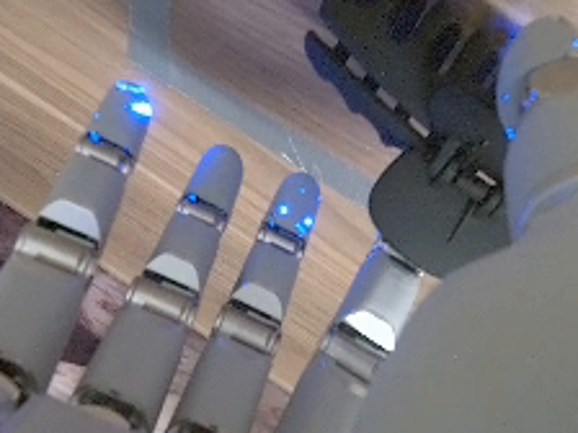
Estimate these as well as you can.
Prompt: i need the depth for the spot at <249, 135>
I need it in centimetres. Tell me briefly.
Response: It's 26.0 centimetres away.

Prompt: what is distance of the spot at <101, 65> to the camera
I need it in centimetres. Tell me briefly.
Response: Approximately 27.8 centimetres.

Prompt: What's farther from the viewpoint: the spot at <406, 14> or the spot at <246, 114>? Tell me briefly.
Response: It would be the spot at <246, 114>.

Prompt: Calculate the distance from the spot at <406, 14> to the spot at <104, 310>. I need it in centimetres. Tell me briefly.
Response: Around 37.7 centimetres.

